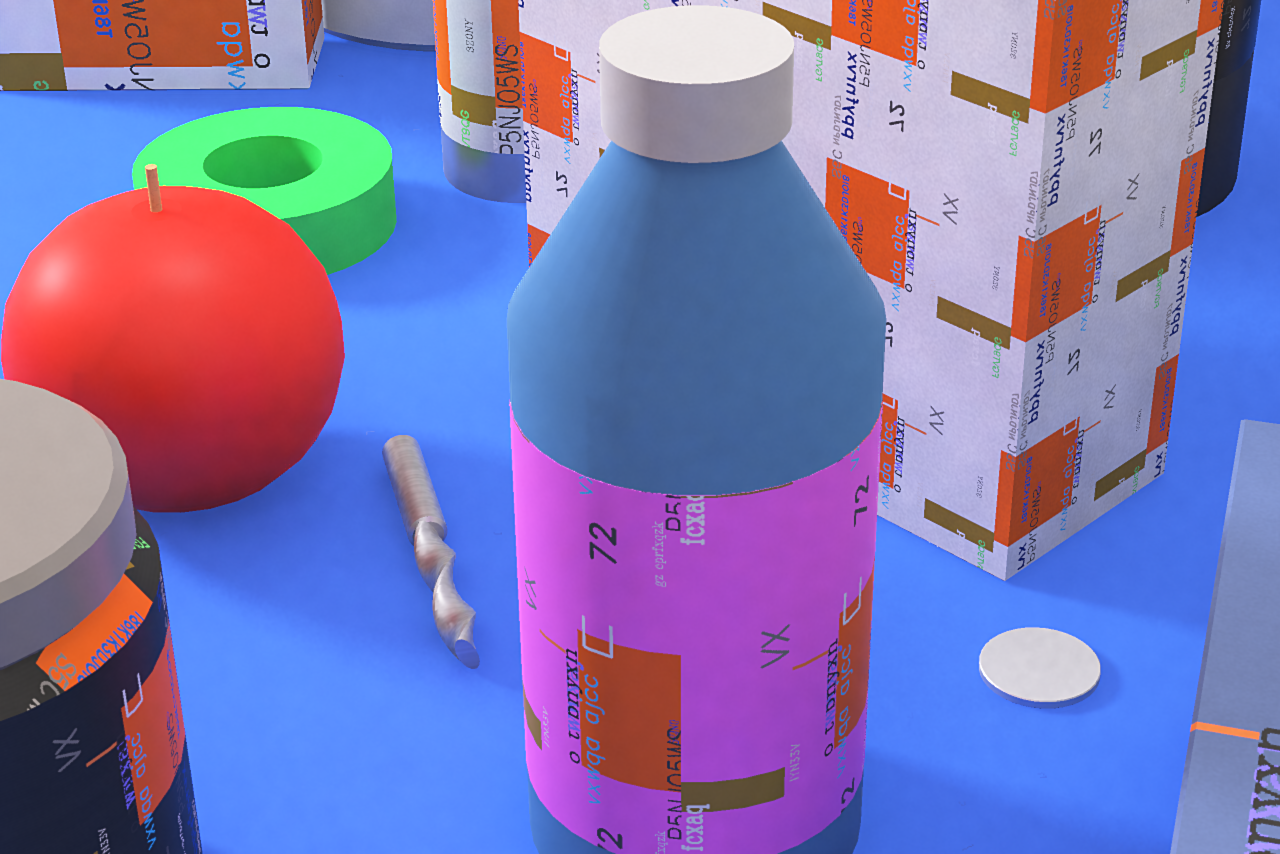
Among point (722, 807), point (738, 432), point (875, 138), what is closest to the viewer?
point (738, 432)

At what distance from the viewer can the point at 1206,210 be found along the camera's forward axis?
658 millimetres

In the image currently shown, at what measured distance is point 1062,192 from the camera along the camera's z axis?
1.548 ft

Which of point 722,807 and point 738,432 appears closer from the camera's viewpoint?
point 738,432

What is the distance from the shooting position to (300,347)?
1.689 ft

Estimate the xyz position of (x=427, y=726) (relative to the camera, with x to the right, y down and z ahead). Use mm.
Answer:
(-42, 59, 478)

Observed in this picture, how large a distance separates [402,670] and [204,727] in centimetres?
4.2

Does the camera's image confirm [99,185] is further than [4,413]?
Yes

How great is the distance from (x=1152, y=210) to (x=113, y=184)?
312 millimetres

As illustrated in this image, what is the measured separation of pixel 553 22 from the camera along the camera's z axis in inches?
21.69

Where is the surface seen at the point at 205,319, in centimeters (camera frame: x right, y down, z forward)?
(-9.0, -2.2, 50.1)

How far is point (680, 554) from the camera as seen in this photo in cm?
38.5

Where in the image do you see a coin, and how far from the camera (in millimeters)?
(1039, 668), 488 millimeters

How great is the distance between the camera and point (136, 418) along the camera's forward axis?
50.2cm

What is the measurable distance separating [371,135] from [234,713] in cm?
22.6

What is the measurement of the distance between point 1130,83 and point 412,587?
0.597 ft

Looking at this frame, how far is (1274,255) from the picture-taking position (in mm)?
638

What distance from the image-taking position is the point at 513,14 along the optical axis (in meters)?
0.64
